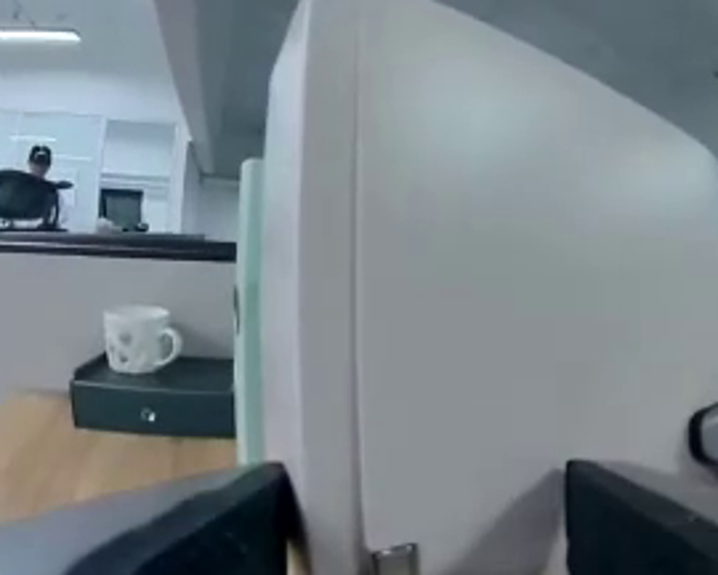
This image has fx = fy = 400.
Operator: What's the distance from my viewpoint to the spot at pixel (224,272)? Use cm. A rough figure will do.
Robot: 70 cm
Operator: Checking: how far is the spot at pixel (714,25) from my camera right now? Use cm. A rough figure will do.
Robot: 243 cm
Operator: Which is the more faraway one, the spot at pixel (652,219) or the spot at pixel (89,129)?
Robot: the spot at pixel (89,129)
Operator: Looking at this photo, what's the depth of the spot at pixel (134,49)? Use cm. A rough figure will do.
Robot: 397 cm
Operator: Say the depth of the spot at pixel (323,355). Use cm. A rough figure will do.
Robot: 8 cm
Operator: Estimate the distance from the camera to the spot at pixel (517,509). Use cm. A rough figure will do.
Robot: 9 cm
